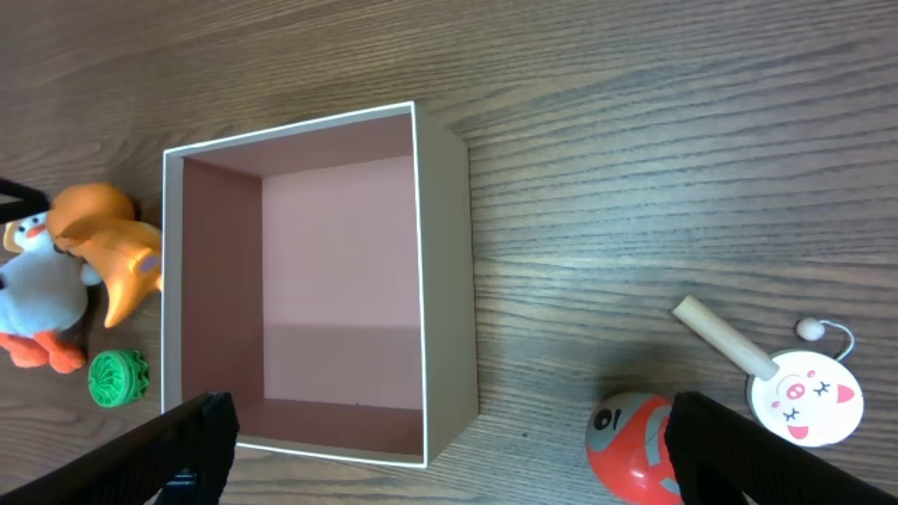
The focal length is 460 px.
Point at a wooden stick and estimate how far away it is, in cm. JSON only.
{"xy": [696, 316], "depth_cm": 25.4}
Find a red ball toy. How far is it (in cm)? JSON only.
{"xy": [627, 422], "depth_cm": 23.1}
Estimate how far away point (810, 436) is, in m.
0.237
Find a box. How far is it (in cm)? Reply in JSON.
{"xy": [319, 271], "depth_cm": 36.5}
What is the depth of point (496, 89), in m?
0.321
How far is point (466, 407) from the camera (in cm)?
28.3
